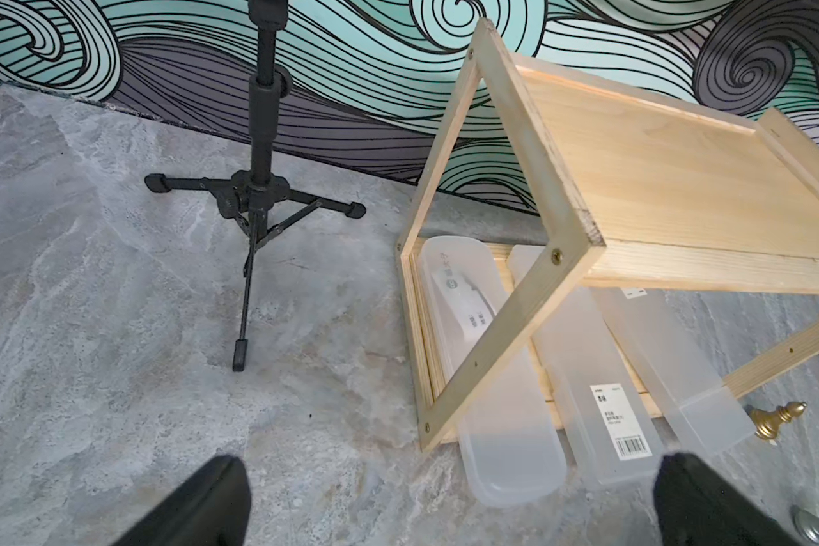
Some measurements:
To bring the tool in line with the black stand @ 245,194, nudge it left.
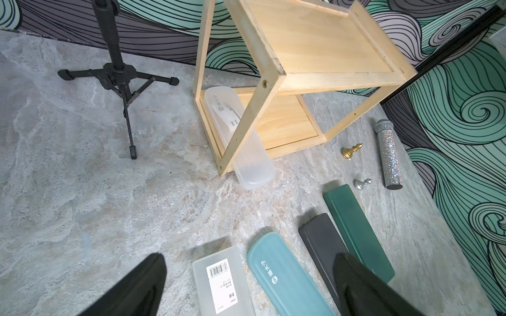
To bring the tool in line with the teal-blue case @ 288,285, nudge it right.
